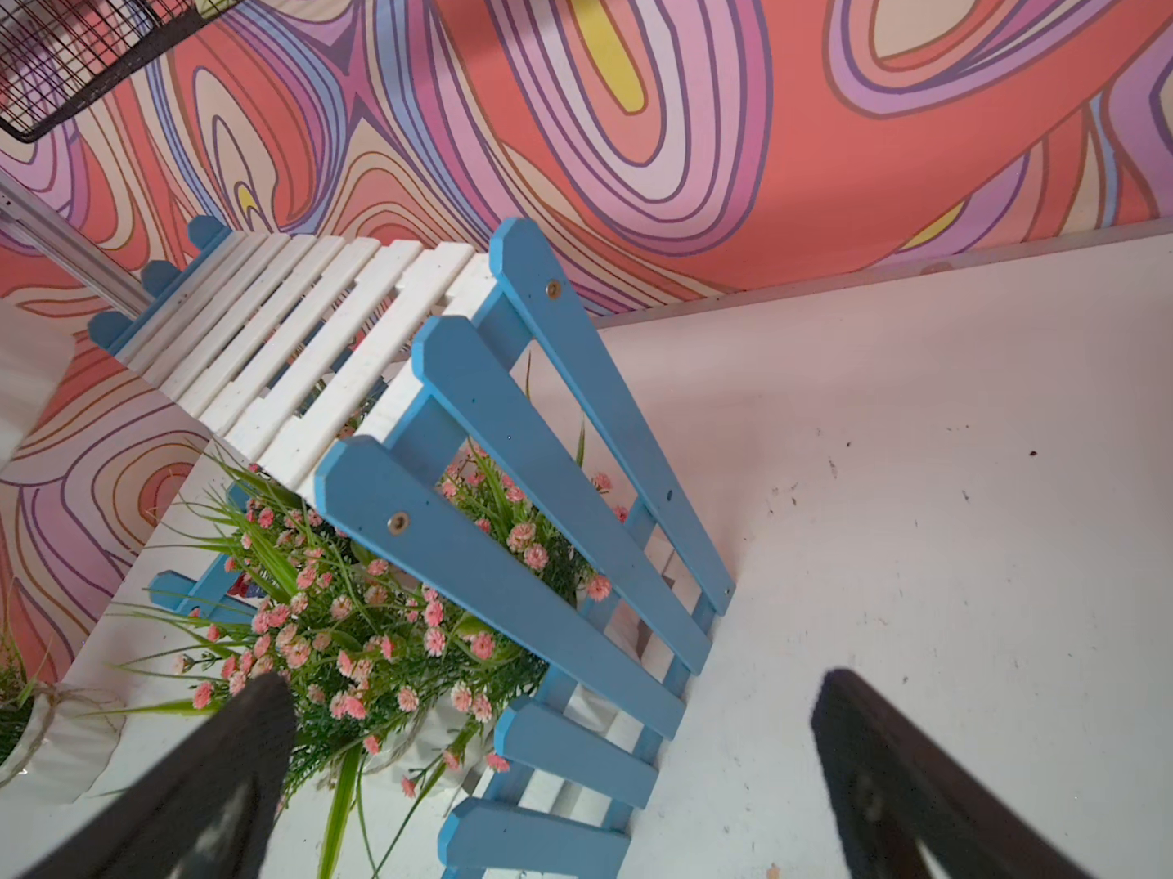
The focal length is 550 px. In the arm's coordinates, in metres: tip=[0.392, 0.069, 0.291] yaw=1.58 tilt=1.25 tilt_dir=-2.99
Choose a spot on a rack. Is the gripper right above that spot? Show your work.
Rack: at (344, 339)
Where the gripper would land: (781, 864)
Offset right in the picture ≈ -0.096 m
Offset up in the picture ≈ 0.133 m
Picture right, in the arm's axes = (cos(yaw), sin(yaw)) = (cos(1.58), sin(1.58)) = (-0.009, 1.000)
Picture up, in the arm's axes = (-sin(yaw), cos(yaw)) = (-1.000, -0.009)
Move = offset right * picture right + offset up * picture up = -0.096 * (-0.009, 1.000) + 0.133 * (-1.000, -0.009) = (-0.132, -0.097) m
Target = tip + move = (0.392, 0.069) + (-0.132, -0.097) = (0.260, -0.028) m
Distance to move = sqrt((-0.132)^2 + (-0.097)^2) = 0.164 m
Lined up (within 0.02 m)? 0.164 >= 0.02, so no
